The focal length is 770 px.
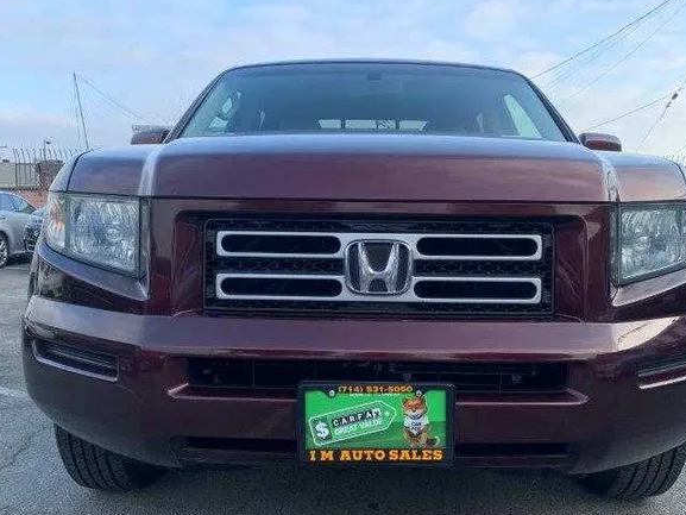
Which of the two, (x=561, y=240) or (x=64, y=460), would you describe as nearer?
(x=561, y=240)

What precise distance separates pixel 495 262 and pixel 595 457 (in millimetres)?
627

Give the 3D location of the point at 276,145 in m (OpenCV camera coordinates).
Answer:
(-0.19, -0.33, 2.26)

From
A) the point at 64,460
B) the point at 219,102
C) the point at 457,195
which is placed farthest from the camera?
the point at 219,102

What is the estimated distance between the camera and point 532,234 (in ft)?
7.06

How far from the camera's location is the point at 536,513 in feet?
9.26

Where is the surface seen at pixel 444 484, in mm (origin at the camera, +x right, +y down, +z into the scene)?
(405, 910, 3055)

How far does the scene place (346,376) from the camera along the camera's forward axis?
2135mm

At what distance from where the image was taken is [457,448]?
2125mm

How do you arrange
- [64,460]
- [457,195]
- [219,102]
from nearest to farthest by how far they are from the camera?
[457,195] → [64,460] → [219,102]

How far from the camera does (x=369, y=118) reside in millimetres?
3388

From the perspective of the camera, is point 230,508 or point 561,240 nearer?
point 561,240

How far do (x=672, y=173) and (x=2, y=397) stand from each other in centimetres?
382

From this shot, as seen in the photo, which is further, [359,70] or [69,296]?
[359,70]

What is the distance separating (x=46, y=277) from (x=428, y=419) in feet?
4.09

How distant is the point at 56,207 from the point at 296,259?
85 centimetres

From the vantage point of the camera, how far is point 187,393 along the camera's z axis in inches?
83.4

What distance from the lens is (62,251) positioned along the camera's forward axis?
2.41 m

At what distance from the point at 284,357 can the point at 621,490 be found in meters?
1.51

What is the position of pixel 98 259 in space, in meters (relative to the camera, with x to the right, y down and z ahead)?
(-0.73, 0.01, 2.32)

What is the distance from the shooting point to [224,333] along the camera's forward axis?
2095 mm

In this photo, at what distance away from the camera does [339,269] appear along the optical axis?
2141 millimetres

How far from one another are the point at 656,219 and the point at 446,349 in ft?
2.61
